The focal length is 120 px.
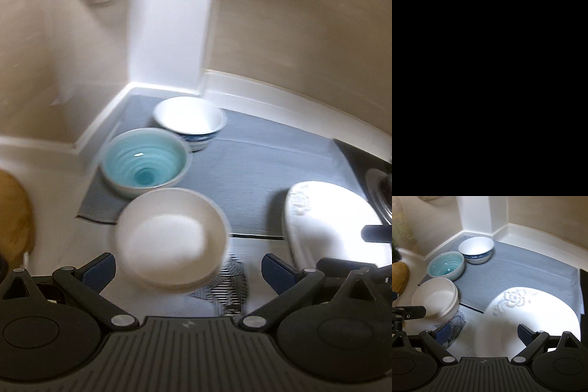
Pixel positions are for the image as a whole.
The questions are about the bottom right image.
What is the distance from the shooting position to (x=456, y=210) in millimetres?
401

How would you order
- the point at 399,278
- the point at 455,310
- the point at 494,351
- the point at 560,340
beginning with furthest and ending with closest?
the point at 399,278 → the point at 455,310 → the point at 494,351 → the point at 560,340

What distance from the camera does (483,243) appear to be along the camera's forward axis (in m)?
0.418

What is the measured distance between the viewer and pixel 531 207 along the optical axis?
1.294 ft

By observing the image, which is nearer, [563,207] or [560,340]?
[560,340]

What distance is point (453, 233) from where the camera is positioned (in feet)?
1.489

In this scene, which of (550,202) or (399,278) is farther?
(399,278)

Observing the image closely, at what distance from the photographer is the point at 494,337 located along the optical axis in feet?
0.725

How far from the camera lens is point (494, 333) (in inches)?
8.87

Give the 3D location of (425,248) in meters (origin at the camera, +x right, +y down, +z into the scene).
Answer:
(-0.233, -0.168, 0.373)

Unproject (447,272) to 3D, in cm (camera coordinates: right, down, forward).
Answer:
(-14.7, -7.4, 39.8)

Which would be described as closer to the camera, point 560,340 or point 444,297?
point 560,340

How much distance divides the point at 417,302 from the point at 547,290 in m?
0.359

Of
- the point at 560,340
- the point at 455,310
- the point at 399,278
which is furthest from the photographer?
the point at 399,278

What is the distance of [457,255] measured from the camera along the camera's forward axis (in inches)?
14.74

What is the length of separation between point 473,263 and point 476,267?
1.5cm

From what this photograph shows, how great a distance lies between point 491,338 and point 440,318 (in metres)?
0.115

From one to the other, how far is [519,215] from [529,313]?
0.446 meters

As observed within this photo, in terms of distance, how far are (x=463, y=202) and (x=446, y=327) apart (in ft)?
1.589

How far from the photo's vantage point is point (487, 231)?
0.452m

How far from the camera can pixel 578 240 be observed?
378mm

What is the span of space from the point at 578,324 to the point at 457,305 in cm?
27.8

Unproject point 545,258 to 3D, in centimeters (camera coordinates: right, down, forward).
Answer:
(21.8, -13.7, 42.4)
